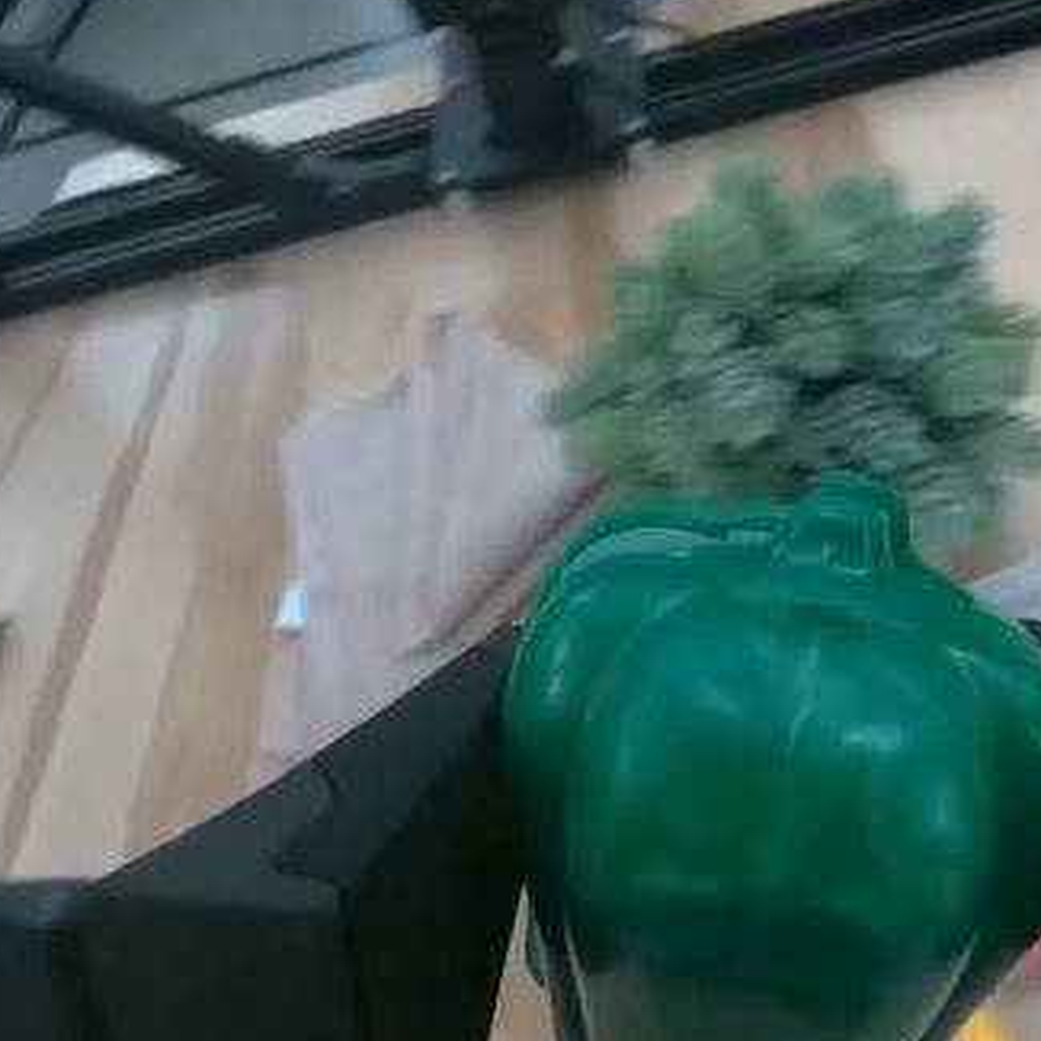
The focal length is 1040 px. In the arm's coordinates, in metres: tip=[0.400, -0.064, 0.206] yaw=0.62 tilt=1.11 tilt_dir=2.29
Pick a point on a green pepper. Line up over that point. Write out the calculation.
Green pepper: at (786, 741)
Spot straight below the gripper: (770, 660)
Offset right in the image ≈ 0.004 m
Offset up in the image ≈ -0.026 m
Image right, in the arm's axes = (cos(yaw), sin(yaw)) = (cos(0.62), sin(0.62)) = (0.814, 0.581)
Image up, in the arm's axes = (-sin(yaw), cos(yaw)) = (-0.581, 0.814)
Move = offset right * image right + offset up * image up = 0.004 * (0.814, 0.581) + (-0.026) * (-0.581, 0.814) = (0.018, -0.019) m
Target = tip + move = (0.400, -0.064) + (0.018, -0.019) = (0.418, -0.083) m
Length of the move = sqrt(0.018^2 + (-0.019)^2) = 0.026 m
Already lined up (within 0.02 m)? 0.026 >= 0.02, so no
